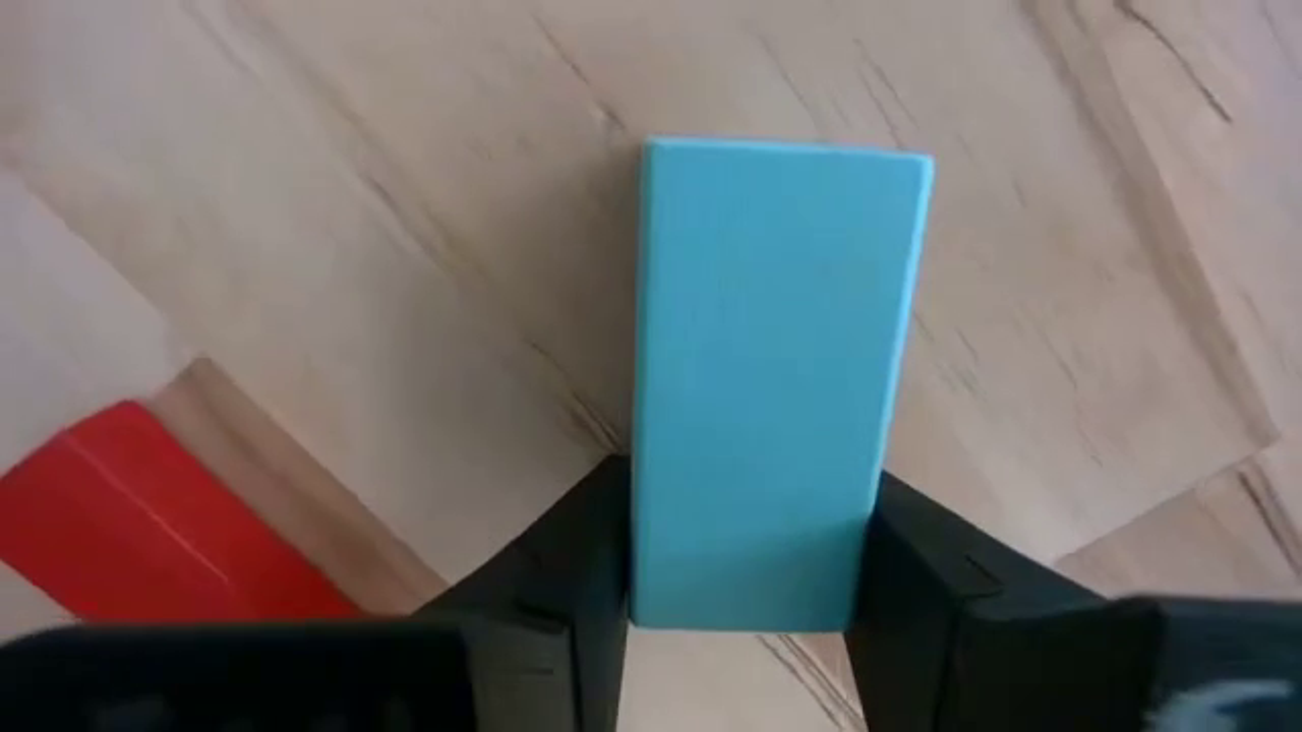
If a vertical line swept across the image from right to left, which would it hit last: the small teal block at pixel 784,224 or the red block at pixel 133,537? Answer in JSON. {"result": "the red block"}
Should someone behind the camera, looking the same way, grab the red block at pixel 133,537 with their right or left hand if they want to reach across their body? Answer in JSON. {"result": "right"}
